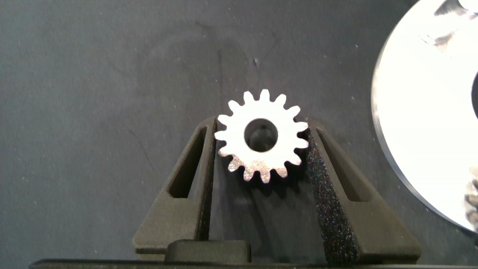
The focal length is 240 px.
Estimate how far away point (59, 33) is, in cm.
14.9
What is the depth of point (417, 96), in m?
0.12
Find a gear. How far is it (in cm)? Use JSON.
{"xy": [259, 134], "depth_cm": 12.9}
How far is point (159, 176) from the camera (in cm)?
13.5
